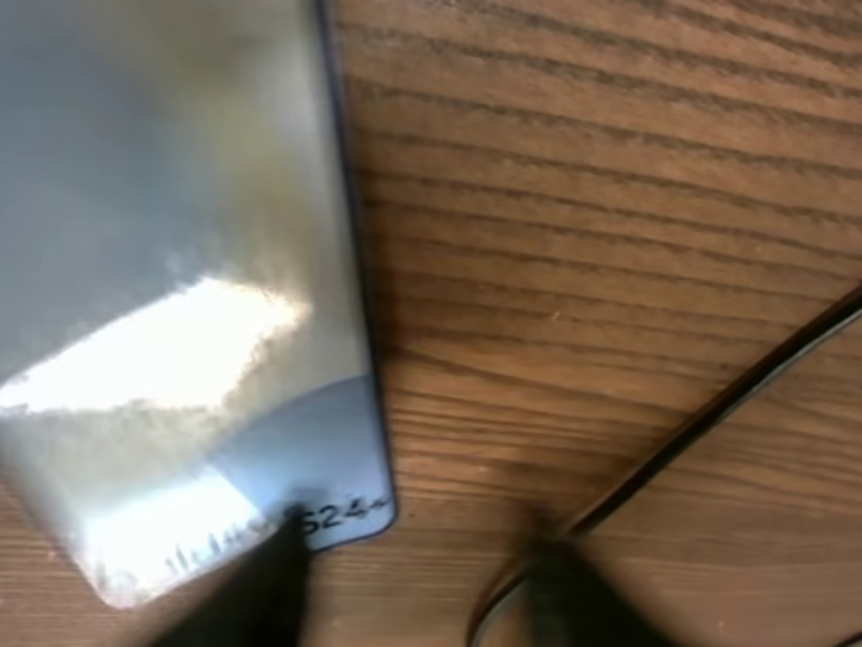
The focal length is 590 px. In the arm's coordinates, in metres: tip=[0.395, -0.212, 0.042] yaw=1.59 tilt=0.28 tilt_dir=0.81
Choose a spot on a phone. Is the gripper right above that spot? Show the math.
Phone: at (105, 209)
Where the gripper would land: (379, 355)
Gap right in the picture ≈ -0.044 m
Gap up in the picture ≈ 0.043 m
Picture right, in the arm's axes = (cos(yaw), sin(yaw)) = (cos(1.59), sin(1.59)) = (-0.019, 1.000)
Picture up, in the arm's axes = (-sin(yaw), cos(yaw)) = (-1.000, -0.019)
Move = gap right × picture right + gap up × picture up = -0.044 × (-0.019, 1.000) + 0.043 × (-1.000, -0.019) = (-0.042, -0.045) m
Goal = tip + move = (0.395, -0.212) + (-0.042, -0.045) = (0.353, -0.257) m
Length of the move = √((-0.042)² + (-0.045)²) = 0.062 m
Lined up (within 0.02 m)? 0.062 ≥ 0.02, so no
